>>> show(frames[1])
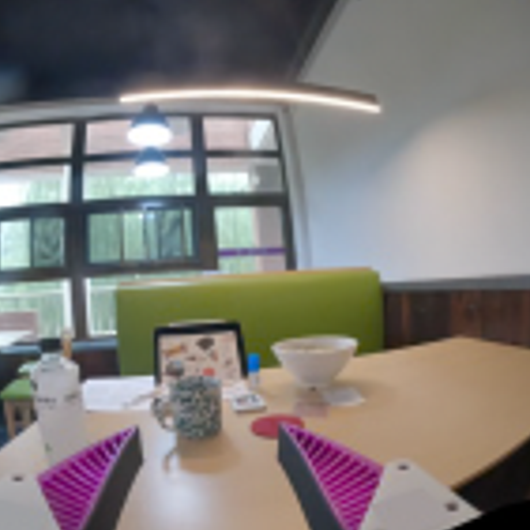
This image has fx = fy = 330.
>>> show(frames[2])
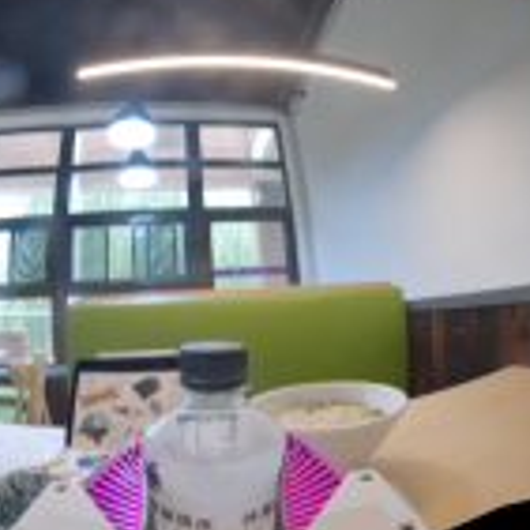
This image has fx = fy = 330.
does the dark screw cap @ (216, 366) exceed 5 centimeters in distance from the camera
Yes

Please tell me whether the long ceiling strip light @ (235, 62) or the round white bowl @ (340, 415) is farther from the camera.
The long ceiling strip light

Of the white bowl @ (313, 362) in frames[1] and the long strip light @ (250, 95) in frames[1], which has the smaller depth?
The white bowl

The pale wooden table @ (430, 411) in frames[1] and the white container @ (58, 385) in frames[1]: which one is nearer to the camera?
The white container

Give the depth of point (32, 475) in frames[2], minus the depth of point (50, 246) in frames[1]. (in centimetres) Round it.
-266 centimeters

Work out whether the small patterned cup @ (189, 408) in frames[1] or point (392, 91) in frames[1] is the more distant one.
Point (392, 91) in frames[1]

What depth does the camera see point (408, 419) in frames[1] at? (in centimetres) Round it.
About 47 centimeters

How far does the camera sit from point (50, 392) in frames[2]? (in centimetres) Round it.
About 215 centimeters

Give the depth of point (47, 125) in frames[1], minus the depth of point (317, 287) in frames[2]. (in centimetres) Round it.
163 centimeters

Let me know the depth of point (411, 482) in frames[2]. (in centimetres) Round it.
About 28 centimeters

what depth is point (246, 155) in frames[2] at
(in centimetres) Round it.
About 342 centimeters

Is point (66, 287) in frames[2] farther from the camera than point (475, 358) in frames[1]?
Yes

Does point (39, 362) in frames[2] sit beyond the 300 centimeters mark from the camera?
No

